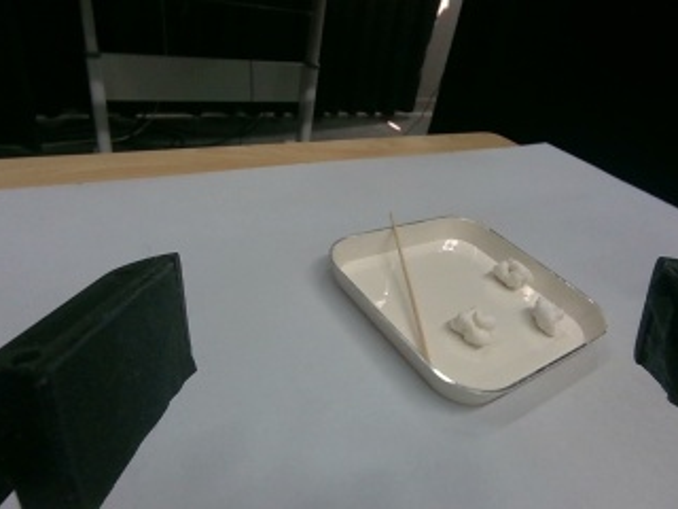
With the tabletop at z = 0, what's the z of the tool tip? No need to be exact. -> 5 in
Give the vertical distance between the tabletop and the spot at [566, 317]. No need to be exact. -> 0 in
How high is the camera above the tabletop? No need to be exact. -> 7 in
